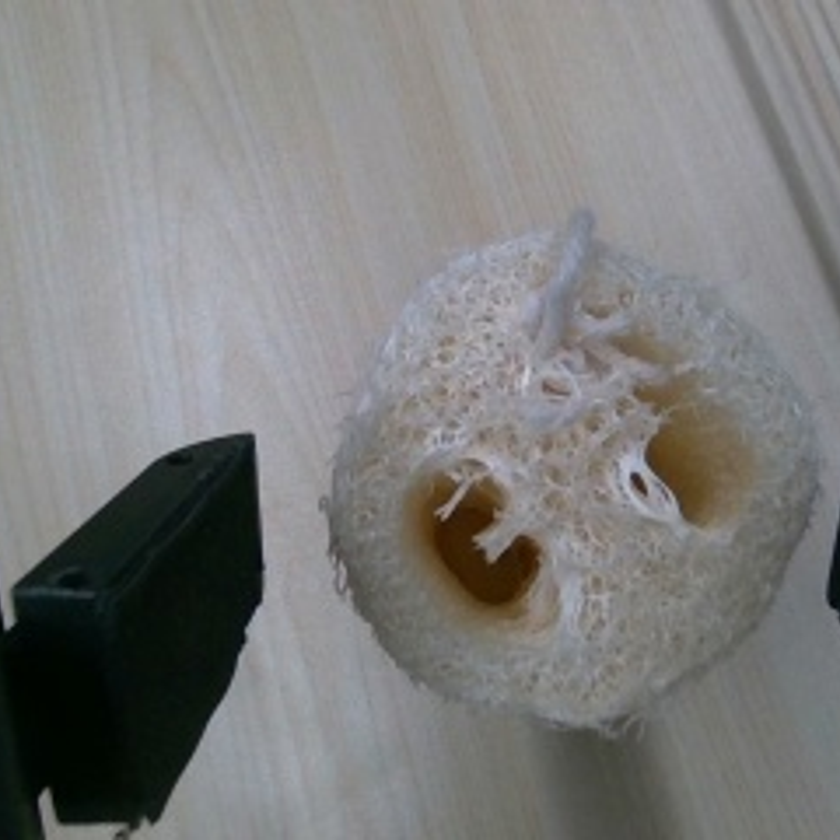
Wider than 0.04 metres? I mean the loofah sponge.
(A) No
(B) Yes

(B) Yes

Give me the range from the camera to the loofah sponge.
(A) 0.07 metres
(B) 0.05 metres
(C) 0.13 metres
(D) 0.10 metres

(D) 0.10 metres

